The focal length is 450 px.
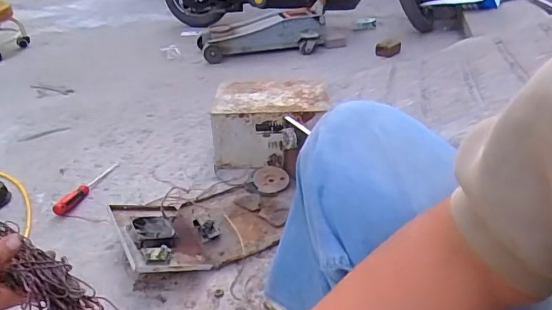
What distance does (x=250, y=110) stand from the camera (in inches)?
43.31

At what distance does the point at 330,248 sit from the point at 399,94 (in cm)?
100.8

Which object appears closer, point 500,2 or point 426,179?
point 426,179

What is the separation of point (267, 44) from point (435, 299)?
5.518 feet

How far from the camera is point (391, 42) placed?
1877mm

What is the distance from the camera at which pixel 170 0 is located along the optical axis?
232.4 cm

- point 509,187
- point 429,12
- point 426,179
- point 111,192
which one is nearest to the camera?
point 509,187

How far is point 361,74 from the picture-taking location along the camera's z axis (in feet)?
5.478

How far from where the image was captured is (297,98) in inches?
45.95

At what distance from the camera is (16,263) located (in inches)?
22.24

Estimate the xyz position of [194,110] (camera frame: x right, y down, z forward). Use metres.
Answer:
(-0.278, -0.151, 1.519)

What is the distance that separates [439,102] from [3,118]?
4.354ft

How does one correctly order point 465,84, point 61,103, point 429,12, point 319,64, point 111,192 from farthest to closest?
point 429,12
point 319,64
point 61,103
point 465,84
point 111,192

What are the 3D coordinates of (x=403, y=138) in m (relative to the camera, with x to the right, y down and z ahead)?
(0.117, -0.015, 0.412)

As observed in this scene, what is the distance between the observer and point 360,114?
432mm

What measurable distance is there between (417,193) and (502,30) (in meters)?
1.363

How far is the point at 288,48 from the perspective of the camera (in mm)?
1908

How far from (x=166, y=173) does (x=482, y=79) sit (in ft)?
2.876

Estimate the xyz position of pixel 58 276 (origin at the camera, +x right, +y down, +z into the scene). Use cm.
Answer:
(-28.2, 15.8, 57.3)

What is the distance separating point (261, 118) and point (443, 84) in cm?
56.2

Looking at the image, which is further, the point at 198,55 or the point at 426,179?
the point at 198,55

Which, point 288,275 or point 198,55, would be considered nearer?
point 288,275

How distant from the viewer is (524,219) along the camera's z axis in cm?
25.1
